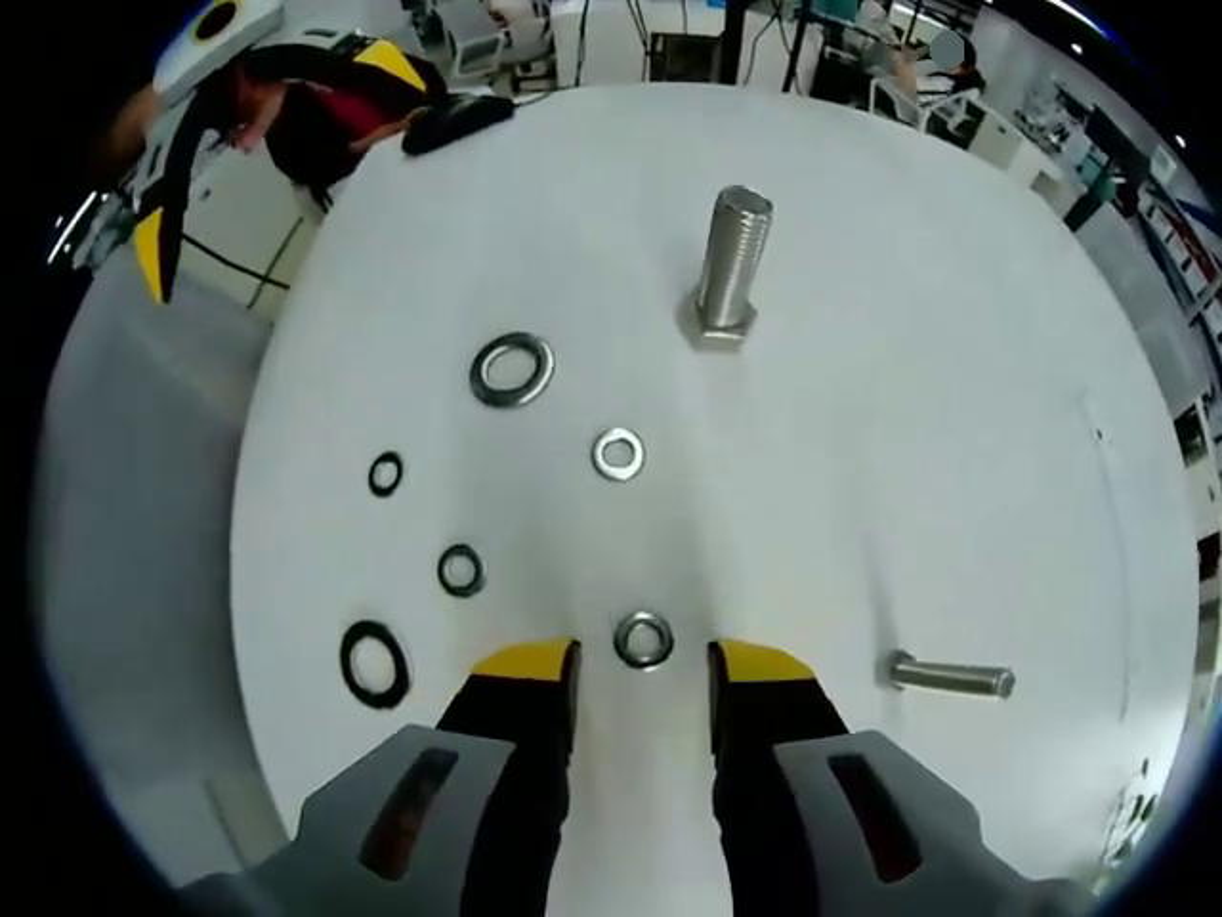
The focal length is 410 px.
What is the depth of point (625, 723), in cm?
11.3
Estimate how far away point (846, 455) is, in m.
0.143
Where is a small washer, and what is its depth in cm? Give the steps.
Position in the image: (644, 639)
Edges: (613, 640), (673, 640)
Apparent span = 673 - 613 = 60 px
True span: about 1.9 cm
Depth = focal length * true span / apparent span = 410 * 1.9 / 60 = 13.0 cm
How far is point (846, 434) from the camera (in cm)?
14.6
